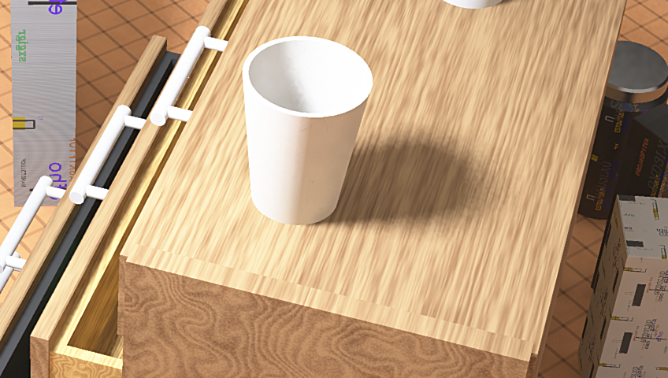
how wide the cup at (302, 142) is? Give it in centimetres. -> 6.5
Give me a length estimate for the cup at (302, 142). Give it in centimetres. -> 11.0
